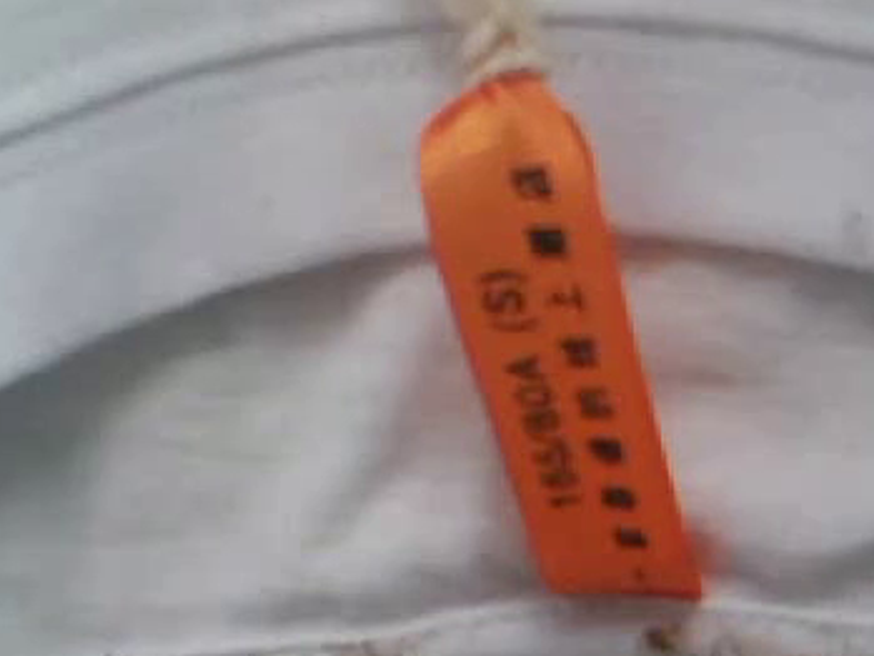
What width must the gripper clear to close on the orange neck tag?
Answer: 0.012m
